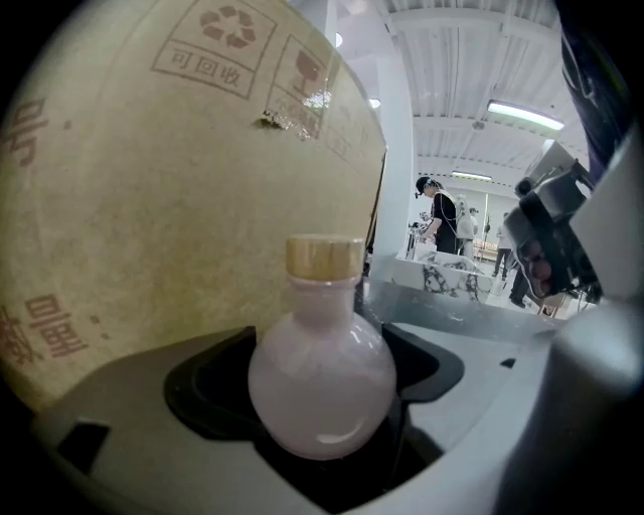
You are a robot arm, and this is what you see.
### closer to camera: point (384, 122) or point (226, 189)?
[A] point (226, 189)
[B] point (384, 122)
A

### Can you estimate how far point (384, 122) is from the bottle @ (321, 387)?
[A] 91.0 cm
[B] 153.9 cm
B

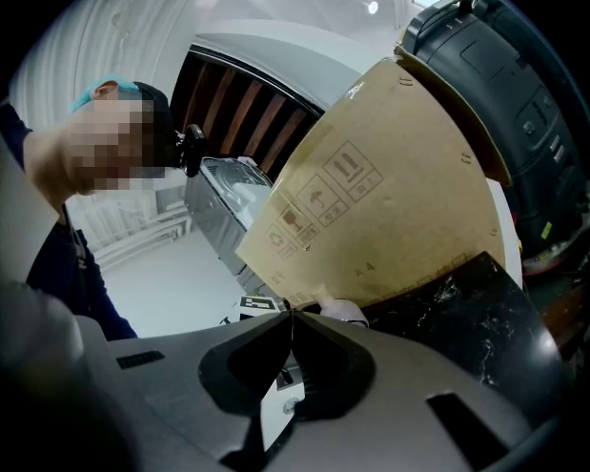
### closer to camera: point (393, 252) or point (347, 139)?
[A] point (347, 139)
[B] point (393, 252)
A

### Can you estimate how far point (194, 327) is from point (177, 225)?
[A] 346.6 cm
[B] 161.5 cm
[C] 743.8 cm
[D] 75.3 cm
B

